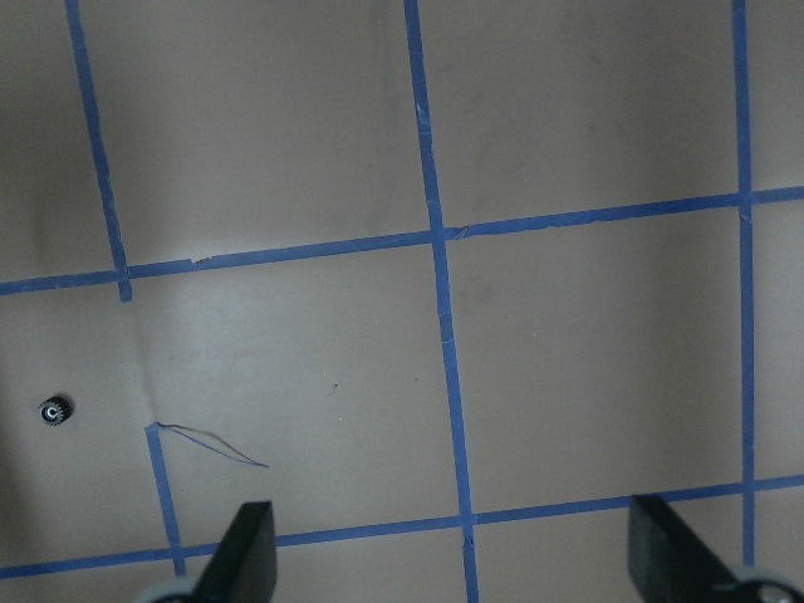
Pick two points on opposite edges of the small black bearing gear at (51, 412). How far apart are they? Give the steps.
Real size: about 2.5 cm
Endpoints: (42, 419), (69, 401)
Apparent size = sqrt((69 - 42)^2 + (419 - 401)^2) = 32 px
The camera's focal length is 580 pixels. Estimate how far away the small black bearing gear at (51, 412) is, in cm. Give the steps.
Depth = focal length * real size / apparent size = 580 * 2.5 / 32 = 45.3 cm
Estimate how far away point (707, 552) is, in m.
0.117
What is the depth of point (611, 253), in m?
0.453
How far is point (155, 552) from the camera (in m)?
0.491
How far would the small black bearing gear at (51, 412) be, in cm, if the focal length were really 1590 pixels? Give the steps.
Depth = focal length * real size / apparent size = 1590 * 2.5 / 32 = 124.2 cm
